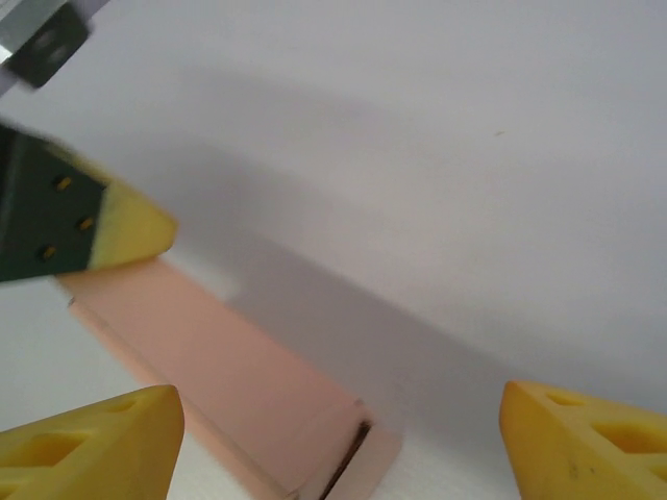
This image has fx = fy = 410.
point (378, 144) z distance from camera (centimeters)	32.4
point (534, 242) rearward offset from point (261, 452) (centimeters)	13.1
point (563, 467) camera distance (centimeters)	7.0
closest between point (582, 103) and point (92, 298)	point (92, 298)
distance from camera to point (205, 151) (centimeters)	36.4
